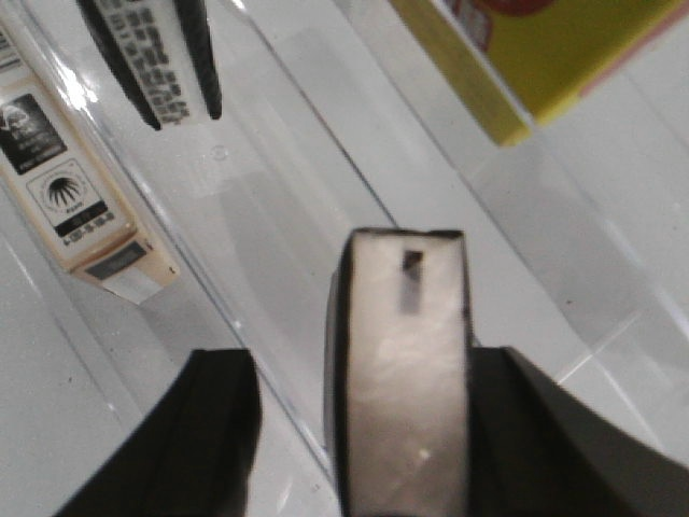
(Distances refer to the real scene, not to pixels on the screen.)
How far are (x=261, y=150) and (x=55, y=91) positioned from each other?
10.7 centimetres

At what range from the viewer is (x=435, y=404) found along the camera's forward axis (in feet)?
0.304

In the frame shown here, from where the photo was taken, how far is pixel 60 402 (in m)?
0.222

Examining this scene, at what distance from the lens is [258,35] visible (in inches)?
10.73

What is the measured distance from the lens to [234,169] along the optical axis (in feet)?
0.833

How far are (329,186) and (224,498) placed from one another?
19.4 centimetres

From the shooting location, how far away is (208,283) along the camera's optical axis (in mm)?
241

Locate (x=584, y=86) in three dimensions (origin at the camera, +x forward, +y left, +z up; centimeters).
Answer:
(9.1, -4.1, 2.7)

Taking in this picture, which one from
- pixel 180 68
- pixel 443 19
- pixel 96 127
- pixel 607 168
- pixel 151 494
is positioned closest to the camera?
pixel 151 494

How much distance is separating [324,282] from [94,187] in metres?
0.120

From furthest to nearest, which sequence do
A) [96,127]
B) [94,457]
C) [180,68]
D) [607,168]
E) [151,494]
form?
[607,168] > [96,127] > [94,457] > [180,68] > [151,494]

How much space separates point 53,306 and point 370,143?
16.5cm

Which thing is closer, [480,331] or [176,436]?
[176,436]

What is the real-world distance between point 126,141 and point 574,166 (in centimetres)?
22.8

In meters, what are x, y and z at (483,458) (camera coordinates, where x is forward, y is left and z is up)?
(0.086, -0.023, -0.034)

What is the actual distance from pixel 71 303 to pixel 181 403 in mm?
164

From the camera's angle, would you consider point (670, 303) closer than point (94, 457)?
No

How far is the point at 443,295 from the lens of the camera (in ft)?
0.323

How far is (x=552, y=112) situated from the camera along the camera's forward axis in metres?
0.098

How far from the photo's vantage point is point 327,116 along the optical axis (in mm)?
270

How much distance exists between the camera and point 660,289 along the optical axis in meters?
0.282

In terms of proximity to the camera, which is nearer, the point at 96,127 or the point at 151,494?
the point at 151,494

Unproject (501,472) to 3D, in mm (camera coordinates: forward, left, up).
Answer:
(78, -23, -33)
